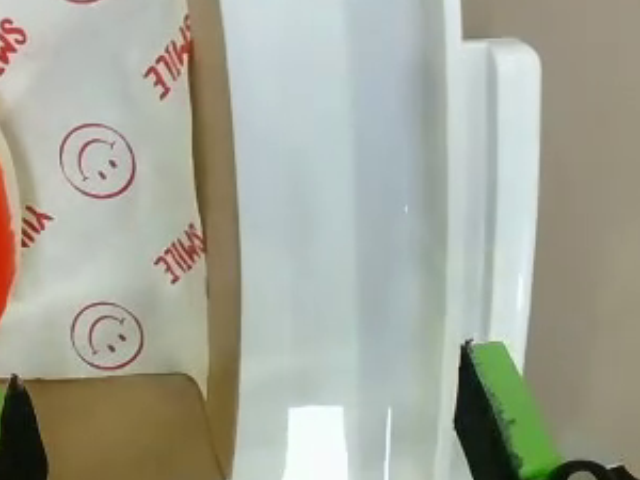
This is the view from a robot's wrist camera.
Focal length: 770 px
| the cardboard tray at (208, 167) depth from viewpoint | 6 inches |
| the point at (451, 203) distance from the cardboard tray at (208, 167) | 2 inches |
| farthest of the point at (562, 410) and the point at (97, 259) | the point at (562, 410) |
